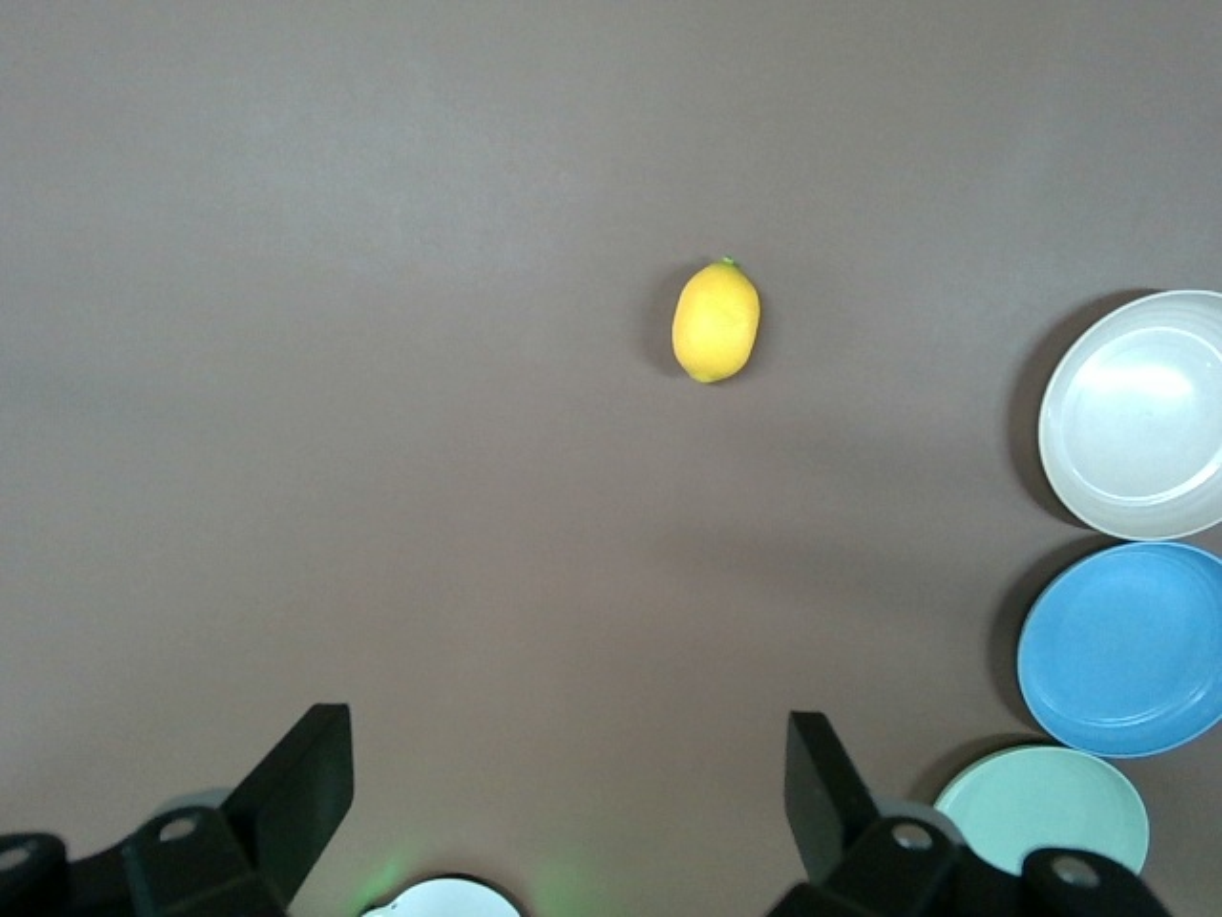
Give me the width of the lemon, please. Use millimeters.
Around 59 millimetres across.
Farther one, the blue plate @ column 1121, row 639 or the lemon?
The blue plate, by depth.
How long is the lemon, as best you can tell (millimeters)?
Estimated 92 millimetres.
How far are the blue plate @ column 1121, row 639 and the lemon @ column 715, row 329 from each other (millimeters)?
Roughly 454 millimetres in a straight line.
